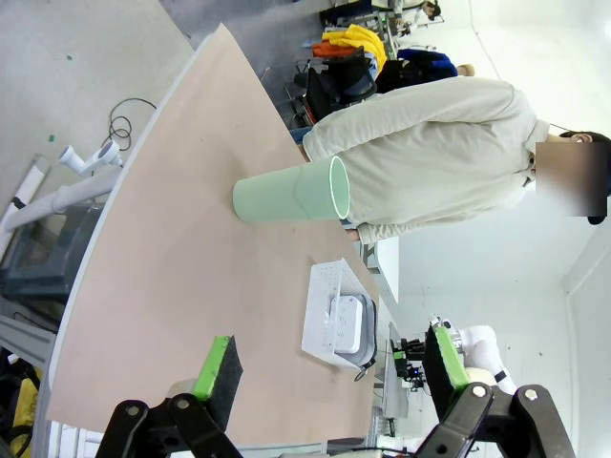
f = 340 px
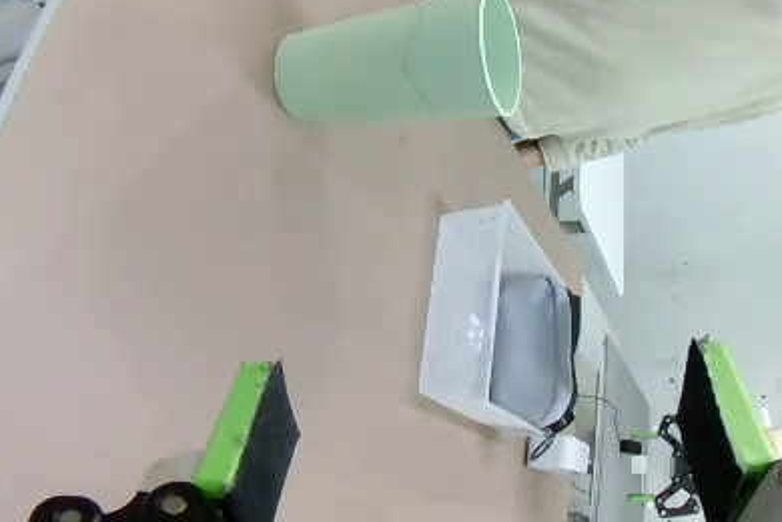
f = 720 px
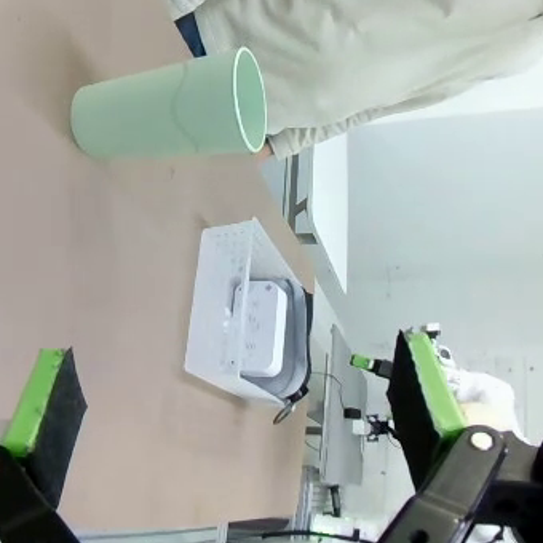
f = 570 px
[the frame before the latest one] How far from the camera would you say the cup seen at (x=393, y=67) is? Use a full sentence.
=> Judging by eye, the cup seen at (x=393, y=67) is 18.0 inches from the camera.
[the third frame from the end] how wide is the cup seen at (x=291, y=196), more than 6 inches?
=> No.
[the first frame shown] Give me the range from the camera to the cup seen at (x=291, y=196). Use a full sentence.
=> The camera is separated from the cup seen at (x=291, y=196) by 18.0 inches.
